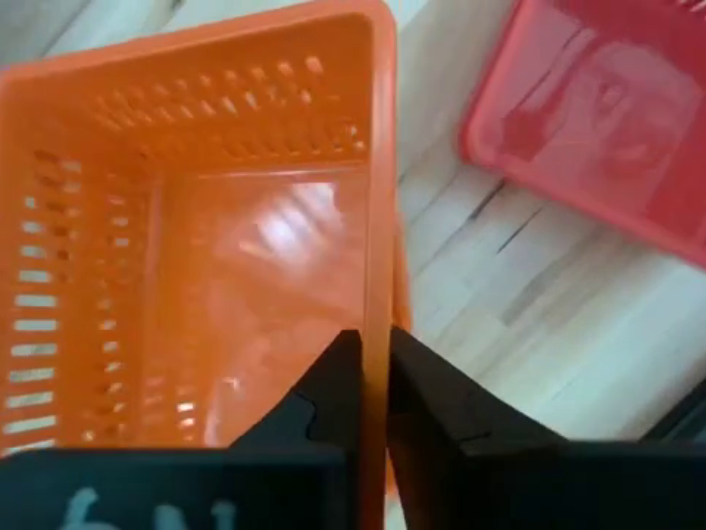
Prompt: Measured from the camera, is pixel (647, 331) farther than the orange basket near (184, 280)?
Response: yes

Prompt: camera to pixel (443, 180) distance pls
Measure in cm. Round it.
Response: 23 centimeters

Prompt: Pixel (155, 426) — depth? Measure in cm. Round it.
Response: 17 centimeters

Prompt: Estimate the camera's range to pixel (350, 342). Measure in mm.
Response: 95 millimeters

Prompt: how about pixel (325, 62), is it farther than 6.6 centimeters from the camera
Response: yes

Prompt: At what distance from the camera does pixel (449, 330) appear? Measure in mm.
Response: 242 millimeters

